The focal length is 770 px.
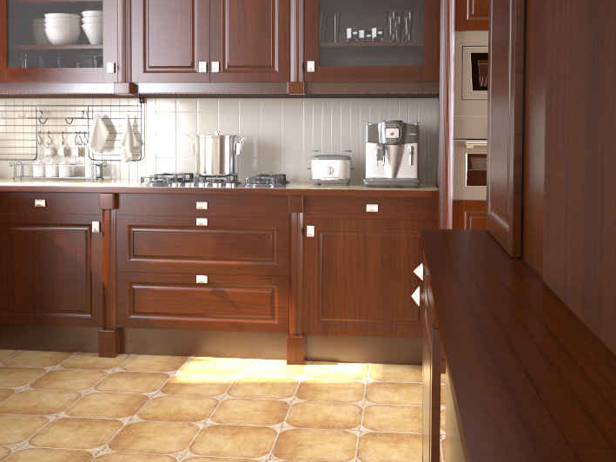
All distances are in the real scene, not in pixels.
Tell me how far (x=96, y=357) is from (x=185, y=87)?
1.36m

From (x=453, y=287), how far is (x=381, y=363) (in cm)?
237

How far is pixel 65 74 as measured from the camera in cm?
373

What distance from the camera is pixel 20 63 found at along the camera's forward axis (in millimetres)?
3760

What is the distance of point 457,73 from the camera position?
3.40 m

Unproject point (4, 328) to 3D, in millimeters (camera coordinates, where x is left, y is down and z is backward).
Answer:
(1485, 475, -3828)

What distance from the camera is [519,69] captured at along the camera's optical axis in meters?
1.56

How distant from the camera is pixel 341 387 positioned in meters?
3.28

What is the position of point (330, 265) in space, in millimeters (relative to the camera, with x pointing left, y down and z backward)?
(-105, 156, -3569)

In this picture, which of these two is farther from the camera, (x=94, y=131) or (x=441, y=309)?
(x=94, y=131)

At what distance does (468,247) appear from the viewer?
1768 millimetres

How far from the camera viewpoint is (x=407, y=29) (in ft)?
11.5

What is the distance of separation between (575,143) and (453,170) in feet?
6.94

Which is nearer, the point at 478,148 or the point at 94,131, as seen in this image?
the point at 478,148

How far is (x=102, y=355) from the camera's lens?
371cm

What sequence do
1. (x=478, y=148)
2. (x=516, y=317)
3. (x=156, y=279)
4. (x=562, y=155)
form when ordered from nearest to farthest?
1. (x=516, y=317)
2. (x=562, y=155)
3. (x=478, y=148)
4. (x=156, y=279)

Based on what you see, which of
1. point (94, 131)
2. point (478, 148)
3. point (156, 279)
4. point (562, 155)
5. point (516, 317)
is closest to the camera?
point (516, 317)

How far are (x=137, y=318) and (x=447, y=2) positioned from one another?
2.05m

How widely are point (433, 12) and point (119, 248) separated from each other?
185 centimetres

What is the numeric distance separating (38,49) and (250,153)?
1.19 meters

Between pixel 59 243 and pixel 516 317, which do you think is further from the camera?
pixel 59 243

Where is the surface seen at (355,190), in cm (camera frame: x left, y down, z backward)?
(-22, -18, -347)

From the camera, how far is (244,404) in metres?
3.08
